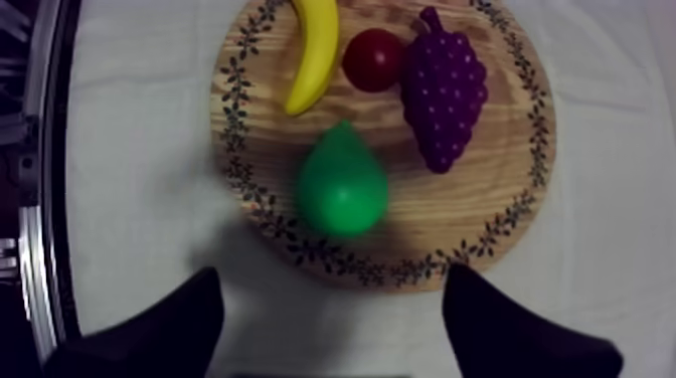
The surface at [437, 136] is 2.9 centimeters above the work surface.
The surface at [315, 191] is 5.1 centimeters above the work surface.
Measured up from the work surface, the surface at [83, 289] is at 0.0 centimeters.
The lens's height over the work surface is 29.5 centimeters.
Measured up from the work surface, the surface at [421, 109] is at 3.0 centimeters.
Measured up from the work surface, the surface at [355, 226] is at 4.8 centimeters.
